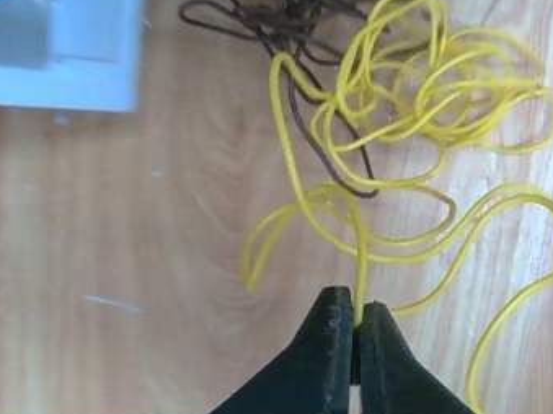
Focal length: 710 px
Of the two, the spot at (82, 258) and the spot at (305, 374), which one is farther back?
Answer: the spot at (82, 258)
How far is the spot at (522, 405) from the spot at (82, 258) (centimetres)?
Answer: 17.9 centimetres
what depth is the spot at (199, 17) at
Measure in centimetres.
Answer: 25.6 centimetres
Let me know the depth of the spot at (522, 405). Measure in centimetres.
Answer: 26.4 centimetres
What depth does the camera see the spot at (163, 238) at (centimetres)?
Answer: 27.1 centimetres
need distance the spot at (305, 374) to the spot at (532, 145)
Measure in centimetres.
Answer: 18.1 centimetres
depth of the spot at (532, 145)
Measure in centimetres.
Answer: 24.8 centimetres
Tell me how far into the scene the spot at (451, 245) sits, measured from the camera. Measure in centimetres.
Answer: 25.8 centimetres
